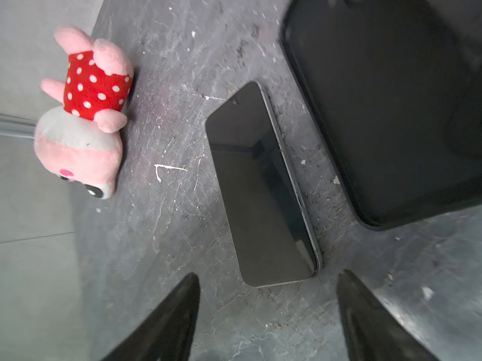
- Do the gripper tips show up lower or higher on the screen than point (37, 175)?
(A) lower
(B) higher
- (A) lower
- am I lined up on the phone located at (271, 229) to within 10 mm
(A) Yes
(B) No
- (B) No
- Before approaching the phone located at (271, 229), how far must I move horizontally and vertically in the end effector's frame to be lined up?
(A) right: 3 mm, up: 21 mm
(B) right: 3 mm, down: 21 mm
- (B) right: 3 mm, down: 21 mm
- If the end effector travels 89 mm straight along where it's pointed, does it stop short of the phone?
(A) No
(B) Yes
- (A) No
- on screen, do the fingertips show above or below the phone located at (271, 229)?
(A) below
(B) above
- (A) below
